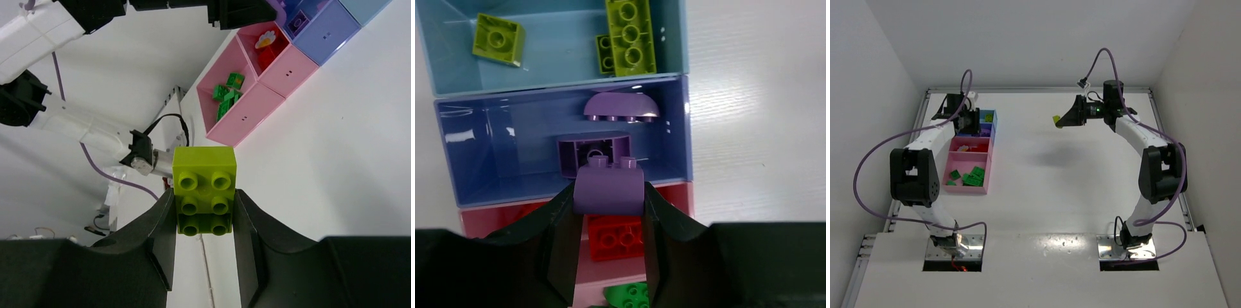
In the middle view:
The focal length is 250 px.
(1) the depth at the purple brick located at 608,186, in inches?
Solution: 4.5 in.
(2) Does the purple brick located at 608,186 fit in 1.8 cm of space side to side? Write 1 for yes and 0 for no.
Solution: 0
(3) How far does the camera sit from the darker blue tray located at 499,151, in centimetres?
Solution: 23.3 cm.
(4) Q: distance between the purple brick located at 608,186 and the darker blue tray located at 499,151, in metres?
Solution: 0.162 m.
